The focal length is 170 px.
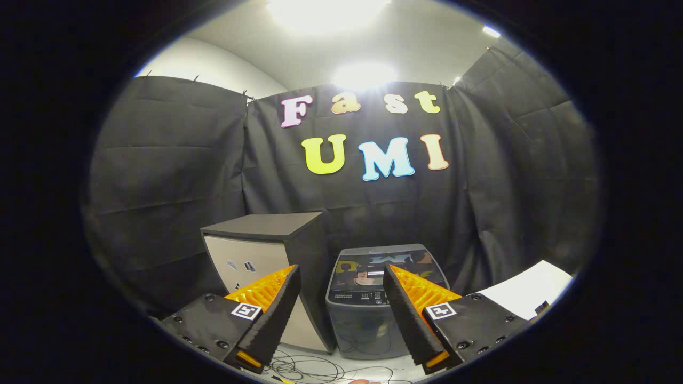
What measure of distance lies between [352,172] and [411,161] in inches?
13.81

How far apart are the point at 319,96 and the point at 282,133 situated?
15.08 inches

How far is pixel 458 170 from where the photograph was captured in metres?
0.894

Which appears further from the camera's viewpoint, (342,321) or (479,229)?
(479,229)

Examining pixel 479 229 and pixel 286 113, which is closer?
pixel 479 229

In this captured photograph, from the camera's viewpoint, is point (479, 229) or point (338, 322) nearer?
point (338, 322)

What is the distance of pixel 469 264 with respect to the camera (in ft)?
2.672

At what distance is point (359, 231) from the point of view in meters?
0.953

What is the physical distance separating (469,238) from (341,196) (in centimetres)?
88.7

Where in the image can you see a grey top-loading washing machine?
(368,315)

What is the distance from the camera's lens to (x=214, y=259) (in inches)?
16.06

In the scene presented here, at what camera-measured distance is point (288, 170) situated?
954mm

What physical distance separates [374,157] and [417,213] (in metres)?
0.447

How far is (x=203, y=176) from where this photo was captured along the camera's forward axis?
0.733 metres

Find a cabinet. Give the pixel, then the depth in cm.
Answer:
(256, 256), 38.9 cm

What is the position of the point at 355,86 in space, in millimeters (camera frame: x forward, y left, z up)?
(943, -63, 845)

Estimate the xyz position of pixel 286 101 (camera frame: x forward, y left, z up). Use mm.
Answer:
(950, 405, 728)

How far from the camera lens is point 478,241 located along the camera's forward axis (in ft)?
2.676

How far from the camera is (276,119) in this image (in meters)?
0.953
